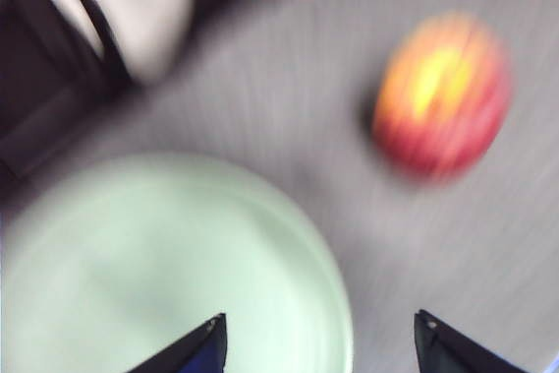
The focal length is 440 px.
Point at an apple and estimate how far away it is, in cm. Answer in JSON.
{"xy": [442, 93], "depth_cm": 22.4}
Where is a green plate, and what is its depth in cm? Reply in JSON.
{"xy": [168, 296], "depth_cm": 25.9}
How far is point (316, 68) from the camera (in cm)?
29.5
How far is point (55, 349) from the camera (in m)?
0.252
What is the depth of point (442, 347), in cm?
9.1
